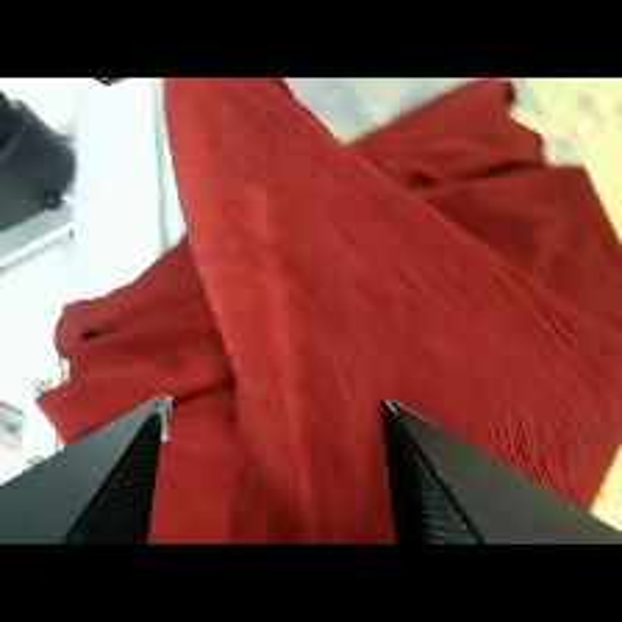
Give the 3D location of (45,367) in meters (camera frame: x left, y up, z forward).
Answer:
(0.196, -0.019, 0.556)

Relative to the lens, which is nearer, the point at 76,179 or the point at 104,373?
the point at 104,373

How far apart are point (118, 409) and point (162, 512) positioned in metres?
0.088

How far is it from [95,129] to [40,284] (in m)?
0.216

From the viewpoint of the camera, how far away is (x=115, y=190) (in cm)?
65.5

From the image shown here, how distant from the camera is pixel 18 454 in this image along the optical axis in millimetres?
510

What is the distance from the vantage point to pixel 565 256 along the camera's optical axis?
1.248ft

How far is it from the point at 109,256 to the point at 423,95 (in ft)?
1.025

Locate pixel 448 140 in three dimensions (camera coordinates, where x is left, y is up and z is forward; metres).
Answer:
(-0.125, 0.144, 0.446)

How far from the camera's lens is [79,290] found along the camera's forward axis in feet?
1.960

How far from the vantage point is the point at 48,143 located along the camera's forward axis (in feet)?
2.163

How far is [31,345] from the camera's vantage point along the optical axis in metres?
0.577

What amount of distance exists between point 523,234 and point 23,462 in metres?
0.405

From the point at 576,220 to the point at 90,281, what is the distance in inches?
16.24

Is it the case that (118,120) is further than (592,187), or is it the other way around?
(118,120)

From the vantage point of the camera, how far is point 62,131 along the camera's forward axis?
0.757m

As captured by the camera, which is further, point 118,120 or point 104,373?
point 118,120

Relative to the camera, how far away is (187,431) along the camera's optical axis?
17.20 inches

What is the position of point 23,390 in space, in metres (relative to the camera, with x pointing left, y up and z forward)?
(0.210, -0.038, 0.541)

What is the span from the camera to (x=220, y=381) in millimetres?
449

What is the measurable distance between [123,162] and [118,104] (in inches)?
4.40
